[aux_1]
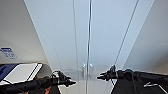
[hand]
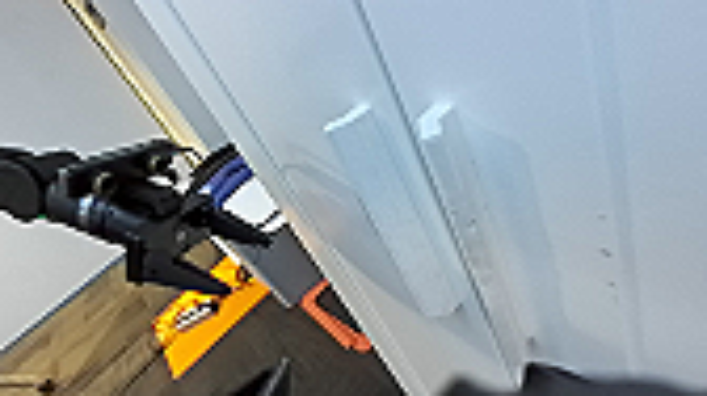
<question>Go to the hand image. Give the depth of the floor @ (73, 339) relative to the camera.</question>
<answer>2.27 meters.</answer>
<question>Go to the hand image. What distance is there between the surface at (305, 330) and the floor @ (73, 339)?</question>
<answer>1.72 meters.</answer>
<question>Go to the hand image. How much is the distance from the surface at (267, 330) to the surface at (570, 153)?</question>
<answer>1.63 meters.</answer>
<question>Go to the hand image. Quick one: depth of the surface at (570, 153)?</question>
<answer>0.16 meters.</answer>
